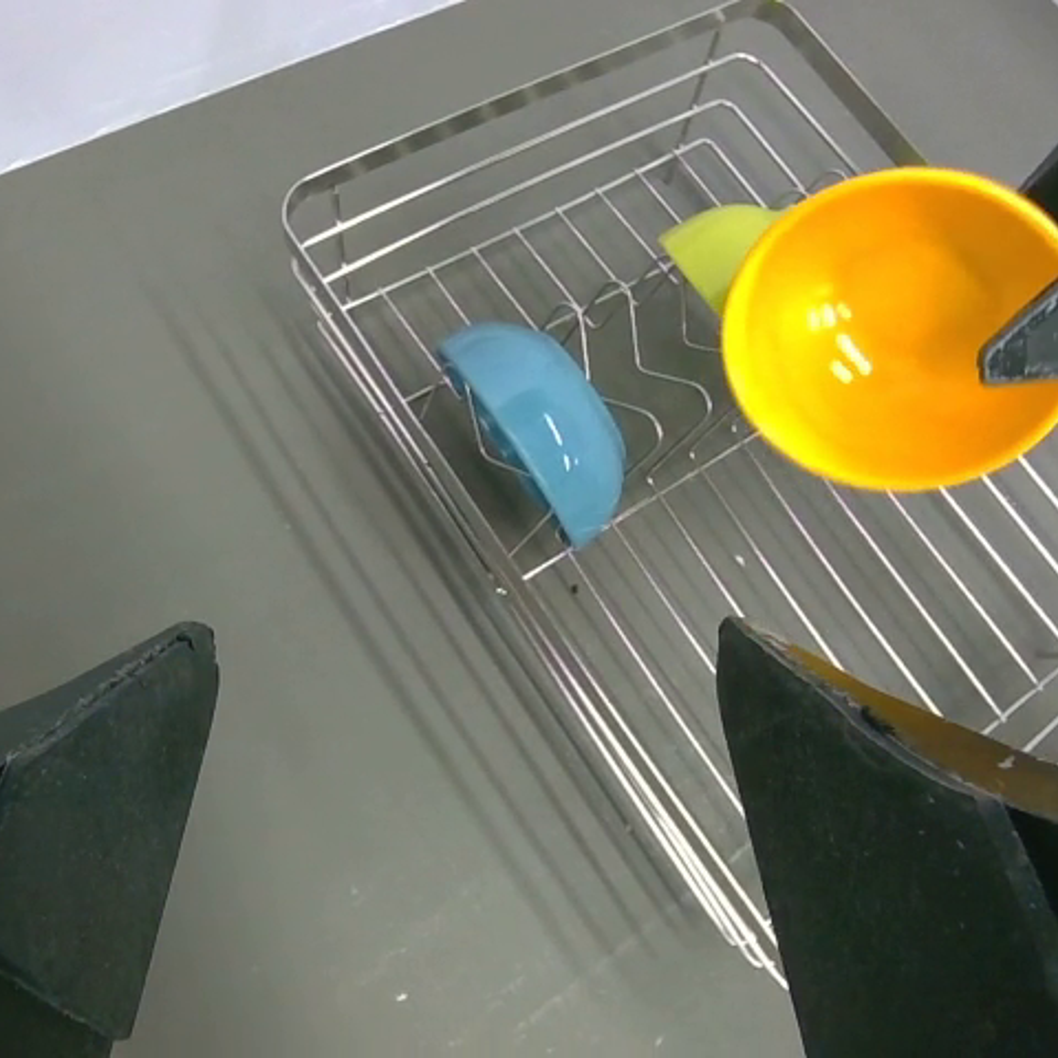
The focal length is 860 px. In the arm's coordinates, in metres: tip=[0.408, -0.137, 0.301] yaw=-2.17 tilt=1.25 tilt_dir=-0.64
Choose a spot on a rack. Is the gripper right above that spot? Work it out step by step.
Rack: pixel (986, 600)
Going straight down, the gripper lands at: (387, 786)
Gap right in the picture ≈ 0.335 m
Gap up in the picture ≈ 0.107 m
Picture right, in the arm's axes = (cos(yaw), sin(yaw)) = (cos(-2.17), sin(-2.17)) = (-0.564, -0.826)
Picture up, in the arm's axes = (-sin(yaw), cos(yaw)) = (0.826, -0.564)
Move = gap right × picture right + gap up × picture up = 0.335 × (-0.564, -0.826) + 0.107 × (0.826, -0.564) = (-0.101, -0.337) m
New position = tip + move = (0.408, -0.137) + (-0.101, -0.337) = (0.307, -0.474) m
Distance to move = √((-0.101)² + (-0.337)²) = 0.352 m
Lined up (within 0.02 m)? 0.352 ≥ 0.02, so no
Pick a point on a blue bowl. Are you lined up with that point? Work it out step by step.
Blue bowl: pixel (545, 419)
Going straight down, the gripper lands at: (387, 786)
Gap right in the picture ≈ 0.055 m
Gap up in the picture ≈ 0.137 m
Picture right, in the arm's axes = (cos(yaw), sin(yaw)) = (cos(-2.17), sin(-2.17)) = (-0.564, -0.826)
Picture up, in the arm's axes = (-sin(yaw), cos(yaw)) = (0.826, -0.564)
Move = gap right × picture right + gap up × picture up = 0.055 × (-0.564, -0.826) + 0.137 × (0.826, -0.564) = (0.082, -0.123) m
New position = tip + move = (0.408, -0.137) + (0.082, -0.123) = (0.490, -0.260) m
Distance to move = √(0.082² + (-0.123)²) = 0.148 m
Lined up (within 0.02 m)? 0.148 ≥ 0.02, so no
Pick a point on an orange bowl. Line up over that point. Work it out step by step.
Orange bowl: pixel (865, 307)
Going straight down, the gripper lands at: (387, 786)
Gap right in the picture ≈ 0.151 m
Gap up in the picture ≈ 0.144 m
Picture right, in the arm's axes = (cos(yaw), sin(yaw)) = (cos(-2.17), sin(-2.17)) = (-0.564, -0.826)
Picture up, in the arm's axes = (-sin(yaw), cos(yaw)) = (0.826, -0.564)
Move = gap right × picture right + gap up × picture up = 0.151 × (-0.564, -0.826) + 0.144 × (0.826, -0.564) = (0.034, -0.206) m
New position = tip + move = (0.408, -0.137) + (0.034, -0.206) = (0.442, -0.343) m
Distance to move = √(0.034² + (-0.206)²) = 0.209 m
Lined up before the move (within 0.02 m)? 0.209 ≥ 0.02, so no
